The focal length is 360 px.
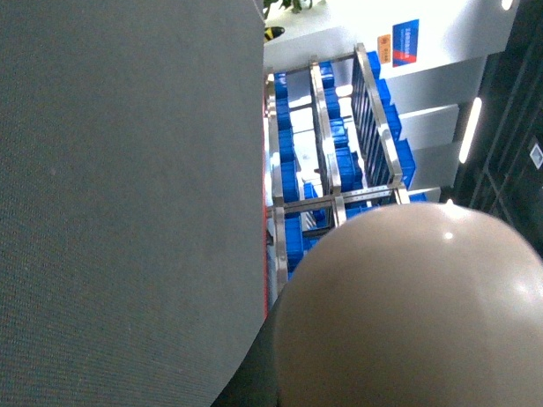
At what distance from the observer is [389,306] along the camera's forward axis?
72 millimetres

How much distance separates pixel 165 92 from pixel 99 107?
13.6cm

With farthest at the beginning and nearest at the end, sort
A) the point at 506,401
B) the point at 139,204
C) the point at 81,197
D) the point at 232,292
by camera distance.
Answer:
the point at 232,292, the point at 139,204, the point at 81,197, the point at 506,401

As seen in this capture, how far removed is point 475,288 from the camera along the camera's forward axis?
0.229 feet

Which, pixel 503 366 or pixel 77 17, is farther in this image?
pixel 77 17

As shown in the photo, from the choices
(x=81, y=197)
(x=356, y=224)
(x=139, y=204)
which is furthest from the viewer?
(x=139, y=204)

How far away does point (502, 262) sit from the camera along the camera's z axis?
2.86 inches

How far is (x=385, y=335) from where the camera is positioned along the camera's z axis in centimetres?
7.0

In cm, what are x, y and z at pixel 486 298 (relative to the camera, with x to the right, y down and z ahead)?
(4.3, 1.9, 6.9)

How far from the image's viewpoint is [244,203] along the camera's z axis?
2.158 ft

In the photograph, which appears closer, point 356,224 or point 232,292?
point 356,224

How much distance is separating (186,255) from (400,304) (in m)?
0.342

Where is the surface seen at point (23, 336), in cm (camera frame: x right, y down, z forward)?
(-13.3, 7.2, 19.0)

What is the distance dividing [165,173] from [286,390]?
32.5cm

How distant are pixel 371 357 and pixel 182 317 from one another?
0.318m

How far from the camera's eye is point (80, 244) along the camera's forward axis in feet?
0.789

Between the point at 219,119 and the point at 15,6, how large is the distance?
0.371 metres

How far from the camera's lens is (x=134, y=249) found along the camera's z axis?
0.297 metres

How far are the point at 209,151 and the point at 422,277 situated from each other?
0.476 metres

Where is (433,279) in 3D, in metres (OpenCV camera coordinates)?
(0.033, 0.016, 0.072)

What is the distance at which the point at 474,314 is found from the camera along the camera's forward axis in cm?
6.8

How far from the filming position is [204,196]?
1.559 ft
